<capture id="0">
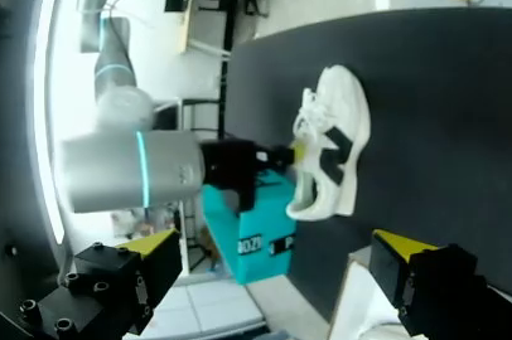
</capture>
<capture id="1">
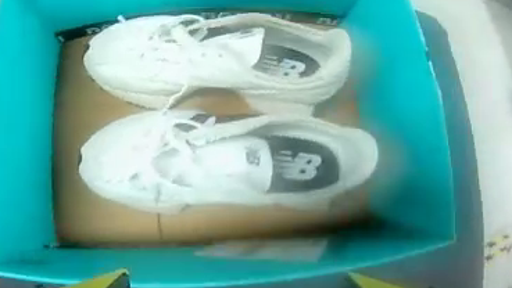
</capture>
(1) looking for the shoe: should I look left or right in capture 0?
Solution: Right
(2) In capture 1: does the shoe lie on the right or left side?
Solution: Left
